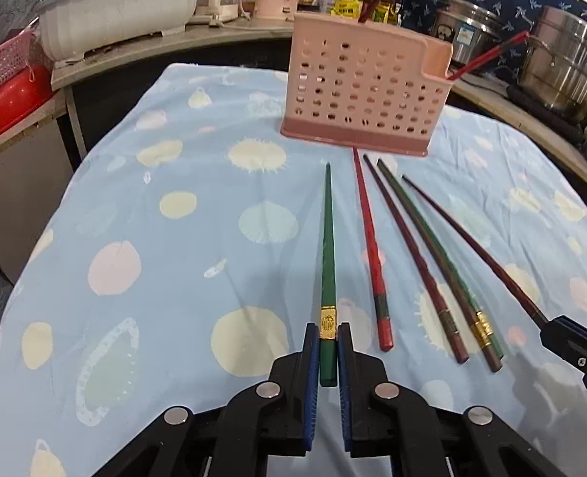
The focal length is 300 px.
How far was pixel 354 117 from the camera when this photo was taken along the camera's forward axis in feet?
1.040

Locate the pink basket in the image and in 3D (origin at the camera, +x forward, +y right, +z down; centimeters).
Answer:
(364, 87), at (28.8, 7.2, -16.4)

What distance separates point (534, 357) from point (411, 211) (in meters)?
0.172

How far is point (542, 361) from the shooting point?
0.162 meters

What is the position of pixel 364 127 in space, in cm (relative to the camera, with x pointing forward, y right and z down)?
(32.4, 7.9, -12.8)

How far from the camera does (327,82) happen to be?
29.2 centimetres

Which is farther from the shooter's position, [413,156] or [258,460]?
[413,156]

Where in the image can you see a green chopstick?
(327, 248)

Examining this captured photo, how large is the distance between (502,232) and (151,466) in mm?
336

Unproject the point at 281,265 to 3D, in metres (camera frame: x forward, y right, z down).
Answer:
(0.213, -0.009, 0.019)

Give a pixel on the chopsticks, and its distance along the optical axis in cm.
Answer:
(373, 248), 22.7 cm

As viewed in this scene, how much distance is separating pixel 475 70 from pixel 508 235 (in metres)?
0.892

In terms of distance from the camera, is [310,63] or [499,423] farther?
[310,63]

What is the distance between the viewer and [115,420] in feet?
0.401

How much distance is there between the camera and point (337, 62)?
272 millimetres

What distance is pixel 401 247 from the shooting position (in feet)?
0.770

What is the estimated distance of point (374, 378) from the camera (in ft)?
0.263

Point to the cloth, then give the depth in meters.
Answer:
[170,239], 0.219 meters

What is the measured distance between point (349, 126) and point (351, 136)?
0.013 meters

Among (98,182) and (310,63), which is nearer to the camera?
(98,182)

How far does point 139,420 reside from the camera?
12.5 centimetres
